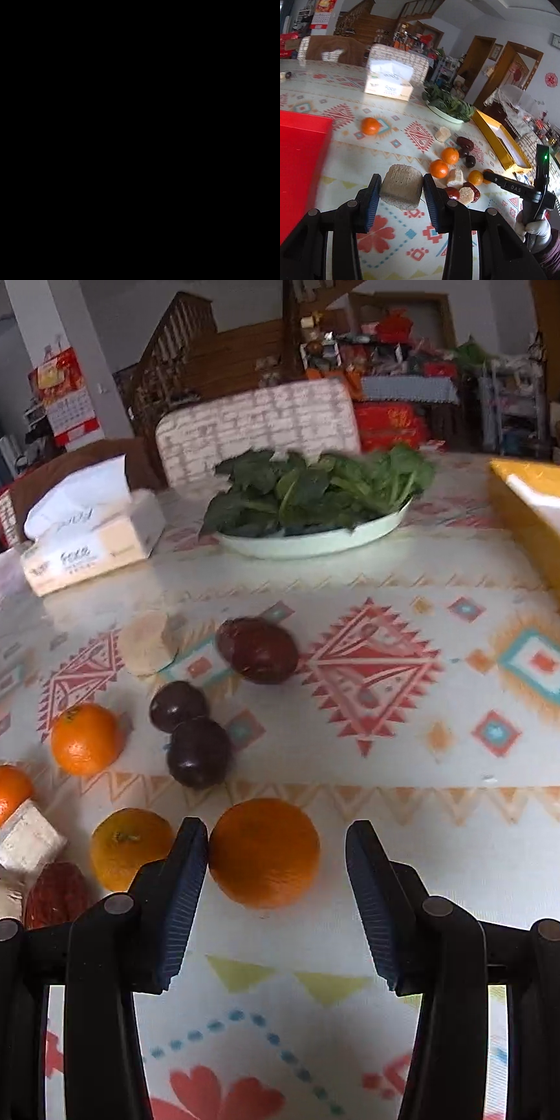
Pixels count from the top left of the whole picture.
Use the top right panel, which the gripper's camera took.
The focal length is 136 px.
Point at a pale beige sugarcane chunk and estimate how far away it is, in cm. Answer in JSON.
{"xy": [401, 189], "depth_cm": 10.0}
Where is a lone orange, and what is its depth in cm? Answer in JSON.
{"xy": [370, 125], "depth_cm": 23.4}
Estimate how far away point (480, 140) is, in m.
0.42
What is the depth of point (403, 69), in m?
0.37
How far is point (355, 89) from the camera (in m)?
0.37
